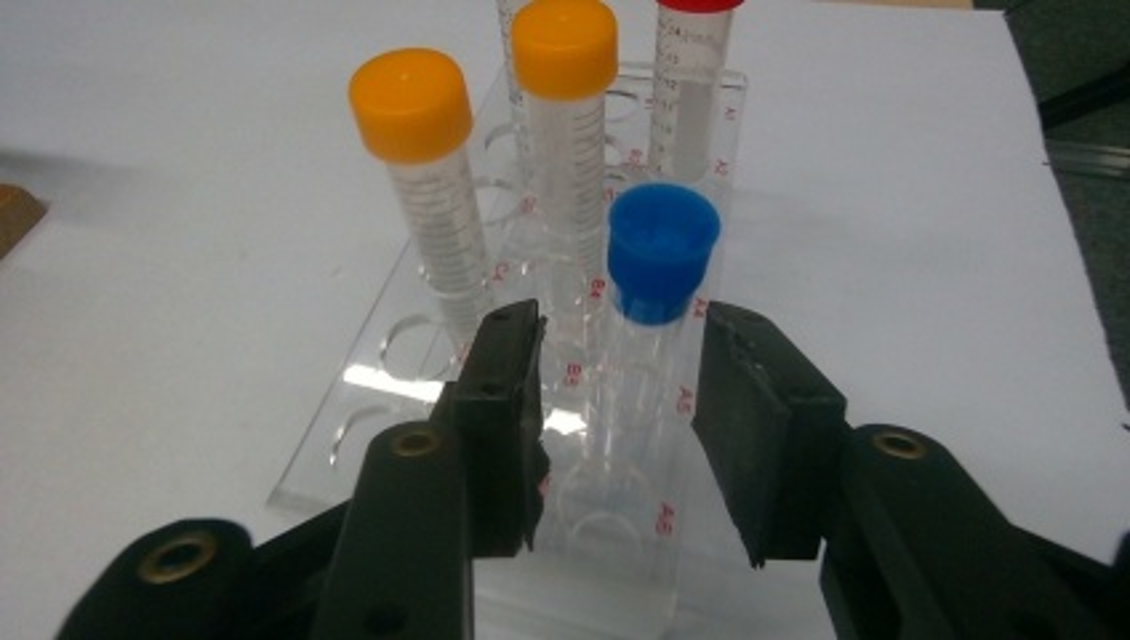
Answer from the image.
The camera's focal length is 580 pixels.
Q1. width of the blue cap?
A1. 15 mm

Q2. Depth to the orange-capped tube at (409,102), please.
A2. 98 mm

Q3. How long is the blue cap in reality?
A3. 22 mm

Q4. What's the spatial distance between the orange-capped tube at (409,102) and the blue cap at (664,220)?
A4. 49 mm

